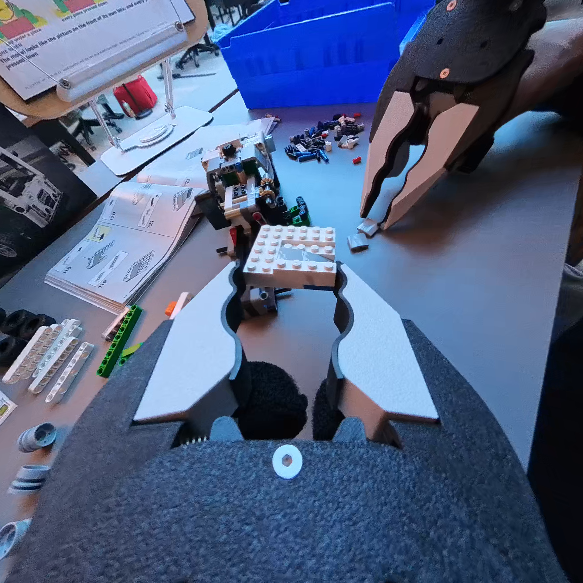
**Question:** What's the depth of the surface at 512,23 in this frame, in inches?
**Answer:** It's roughly 6.0 in from the lens.

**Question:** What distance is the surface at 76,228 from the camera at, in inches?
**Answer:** Looks like 15.1 in.

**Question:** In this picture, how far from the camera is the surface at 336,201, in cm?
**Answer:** About 27.5 cm.

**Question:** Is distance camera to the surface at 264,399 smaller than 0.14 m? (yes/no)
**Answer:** yes

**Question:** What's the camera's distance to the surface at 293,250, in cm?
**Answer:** About 14.1 cm from the camera.

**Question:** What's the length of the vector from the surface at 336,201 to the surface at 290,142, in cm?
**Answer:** approx 16.6 cm

